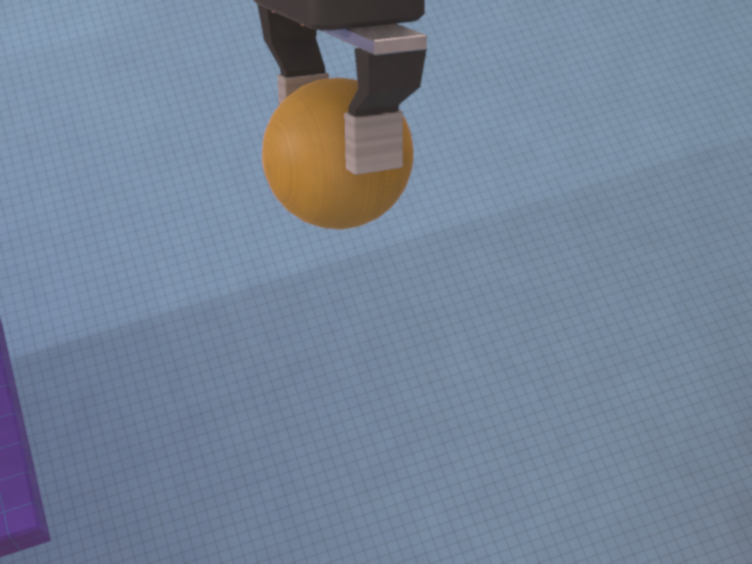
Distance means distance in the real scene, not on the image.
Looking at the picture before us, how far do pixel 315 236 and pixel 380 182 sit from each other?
3.320ft

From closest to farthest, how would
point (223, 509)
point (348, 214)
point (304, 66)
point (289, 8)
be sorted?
point (289, 8) → point (348, 214) → point (304, 66) → point (223, 509)

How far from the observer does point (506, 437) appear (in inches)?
55.67

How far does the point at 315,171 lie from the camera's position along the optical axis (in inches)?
20.74

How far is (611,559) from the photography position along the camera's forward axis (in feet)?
4.42

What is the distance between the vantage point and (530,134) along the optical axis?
5.308ft

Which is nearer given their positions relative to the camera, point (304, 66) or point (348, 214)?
point (348, 214)

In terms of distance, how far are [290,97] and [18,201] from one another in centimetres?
110.7

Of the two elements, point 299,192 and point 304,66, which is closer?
point 299,192

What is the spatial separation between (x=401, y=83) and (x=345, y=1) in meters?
0.04

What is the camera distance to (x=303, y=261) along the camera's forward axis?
5.004ft

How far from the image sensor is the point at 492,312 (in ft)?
4.89

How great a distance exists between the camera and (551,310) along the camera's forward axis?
4.898 ft

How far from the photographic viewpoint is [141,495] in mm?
1380

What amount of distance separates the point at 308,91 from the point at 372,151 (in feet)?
0.15

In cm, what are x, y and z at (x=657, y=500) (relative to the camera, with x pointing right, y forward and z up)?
(31.9, 137.8, -24.8)

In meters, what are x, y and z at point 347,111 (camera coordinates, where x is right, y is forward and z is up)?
(-0.012, 0.528, 0.074)

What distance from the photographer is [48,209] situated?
156.2 cm

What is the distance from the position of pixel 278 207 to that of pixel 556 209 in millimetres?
356

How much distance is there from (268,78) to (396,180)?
1.16m

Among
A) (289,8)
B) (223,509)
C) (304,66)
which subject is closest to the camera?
(289,8)

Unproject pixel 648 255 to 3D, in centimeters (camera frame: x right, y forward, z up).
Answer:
(34.2, 153.0, 3.4)

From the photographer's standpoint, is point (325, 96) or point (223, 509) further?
point (223, 509)
